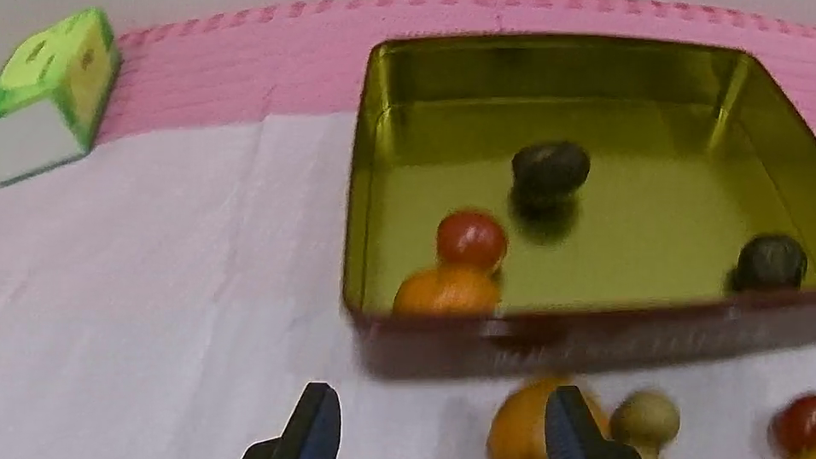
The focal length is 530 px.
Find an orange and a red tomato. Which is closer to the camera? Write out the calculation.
Orange: pixel (515, 446), depth ≈ 16.8 cm
Red tomato: pixel (472, 238), depth ≈ 22.1 cm
Comparison: 16.8 < 22.1
Answer: orange
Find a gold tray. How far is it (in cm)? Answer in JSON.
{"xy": [704, 160], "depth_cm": 28.2}
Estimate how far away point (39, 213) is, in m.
0.279
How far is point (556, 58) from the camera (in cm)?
28.6
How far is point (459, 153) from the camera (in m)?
0.289
